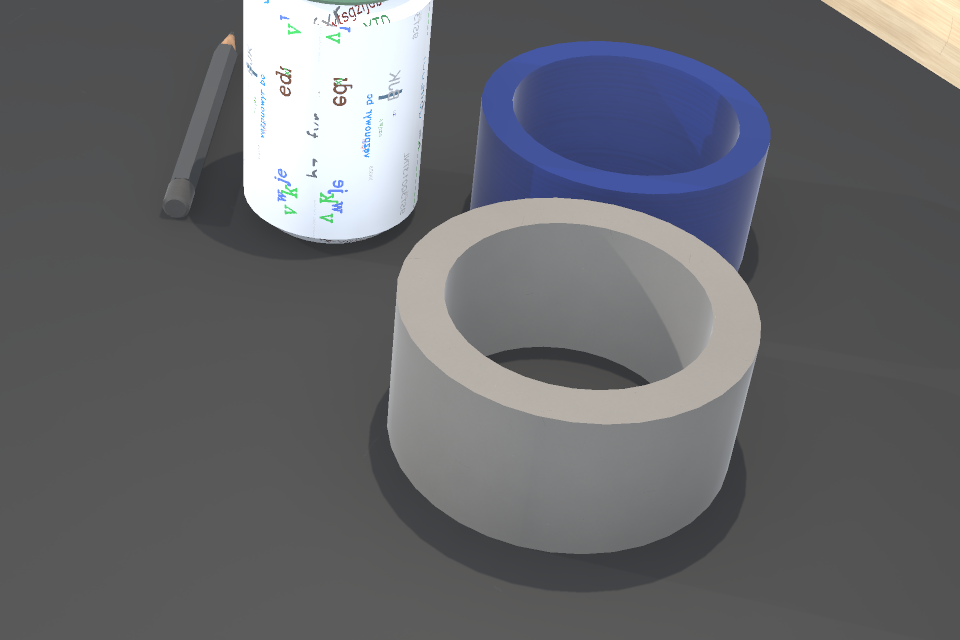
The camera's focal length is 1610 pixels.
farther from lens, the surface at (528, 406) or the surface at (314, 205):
surface at (314, 205)
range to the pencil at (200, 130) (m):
0.58
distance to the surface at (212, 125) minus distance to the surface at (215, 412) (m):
0.11
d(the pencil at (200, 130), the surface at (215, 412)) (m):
0.14
